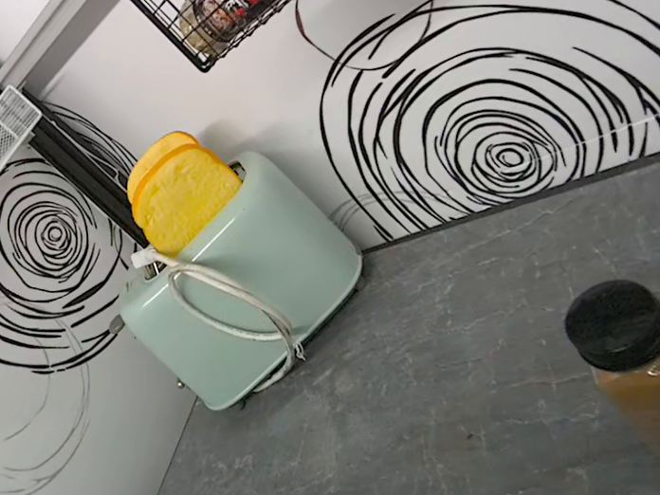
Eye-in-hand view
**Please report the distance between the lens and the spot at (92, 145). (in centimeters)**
79.4 centimeters or so.

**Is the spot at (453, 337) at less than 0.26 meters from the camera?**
No

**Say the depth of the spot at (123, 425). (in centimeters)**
Estimated at 80.1 centimeters.

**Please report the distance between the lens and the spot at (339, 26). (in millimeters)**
Maybe 621 millimeters.

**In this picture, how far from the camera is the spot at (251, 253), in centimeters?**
Close to 67.1 centimeters.

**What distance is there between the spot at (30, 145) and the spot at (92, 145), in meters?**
Just about 0.082 meters.

